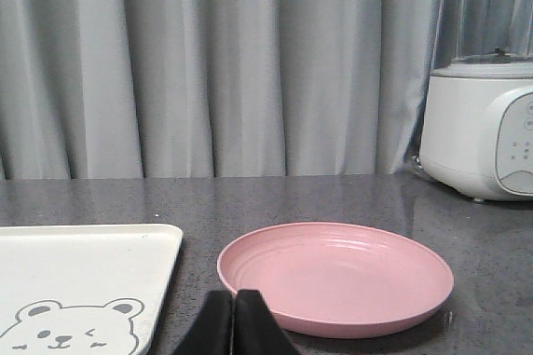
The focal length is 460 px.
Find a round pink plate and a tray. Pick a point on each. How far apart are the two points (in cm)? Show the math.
Round pink plate: at (333, 279), depth ~ 41.6 cm
Tray: at (43, 303), depth ~ 39.8 cm
Offset across the image ~ 25.2 cm
Depth offset = 41.6 - 39.8 = 1.8 cm
Straight-line distance = sqrt(offset across the image**2 + depth offset**2) = sqrt(25.2**2 + 1.8**2) = 25.3 cm
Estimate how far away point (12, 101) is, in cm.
80.3
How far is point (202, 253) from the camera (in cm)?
49.8
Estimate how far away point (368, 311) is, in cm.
36.7
